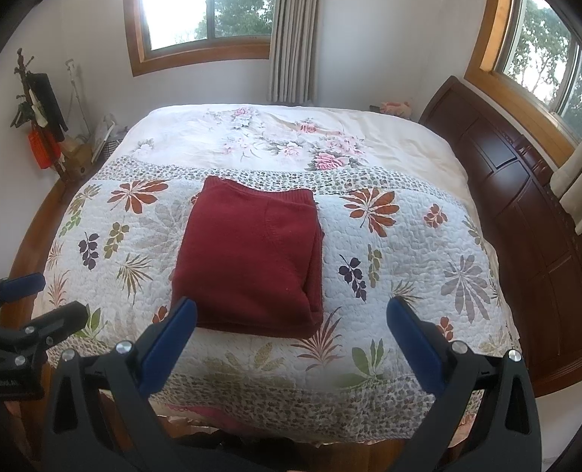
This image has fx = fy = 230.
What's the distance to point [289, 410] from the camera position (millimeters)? 321 millimeters
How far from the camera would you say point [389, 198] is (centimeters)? 56.1 centimeters
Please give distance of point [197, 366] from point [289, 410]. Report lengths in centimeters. 17.6 centimeters
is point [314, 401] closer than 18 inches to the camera Yes
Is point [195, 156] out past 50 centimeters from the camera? Yes
